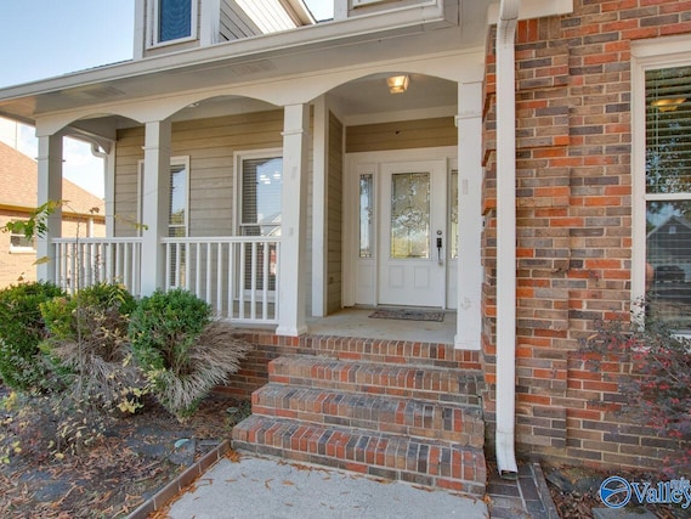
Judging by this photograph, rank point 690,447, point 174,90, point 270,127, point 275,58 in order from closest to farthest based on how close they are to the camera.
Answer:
point 690,447 < point 275,58 < point 174,90 < point 270,127

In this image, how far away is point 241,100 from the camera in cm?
499

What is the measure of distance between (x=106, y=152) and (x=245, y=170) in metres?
2.37

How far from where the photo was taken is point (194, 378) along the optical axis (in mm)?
2960

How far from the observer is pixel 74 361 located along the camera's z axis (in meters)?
3.05

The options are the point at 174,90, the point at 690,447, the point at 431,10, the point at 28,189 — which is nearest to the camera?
the point at 690,447

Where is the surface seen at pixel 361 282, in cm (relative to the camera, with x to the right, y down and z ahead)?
(20, 30, 525)

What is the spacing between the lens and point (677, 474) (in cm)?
207

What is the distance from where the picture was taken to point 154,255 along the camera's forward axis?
3.99 metres

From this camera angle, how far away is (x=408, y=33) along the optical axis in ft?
9.50

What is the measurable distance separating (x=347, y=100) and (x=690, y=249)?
358cm

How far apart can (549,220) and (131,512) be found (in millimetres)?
2871

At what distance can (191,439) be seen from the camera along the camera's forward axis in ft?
9.10

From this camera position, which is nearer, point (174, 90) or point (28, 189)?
point (174, 90)

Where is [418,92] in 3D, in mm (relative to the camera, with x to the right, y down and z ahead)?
(822, -1889, 4550)

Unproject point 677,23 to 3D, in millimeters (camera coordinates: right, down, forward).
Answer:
(1948, -1388, 2424)

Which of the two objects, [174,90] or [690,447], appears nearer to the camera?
[690,447]

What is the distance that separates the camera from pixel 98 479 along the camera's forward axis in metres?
2.32

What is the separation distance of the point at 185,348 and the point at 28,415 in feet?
4.20

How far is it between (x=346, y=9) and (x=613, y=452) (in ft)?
13.2

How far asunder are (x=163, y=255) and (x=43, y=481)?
2251 millimetres

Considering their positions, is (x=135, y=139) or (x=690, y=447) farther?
(x=135, y=139)

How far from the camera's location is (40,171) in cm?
440
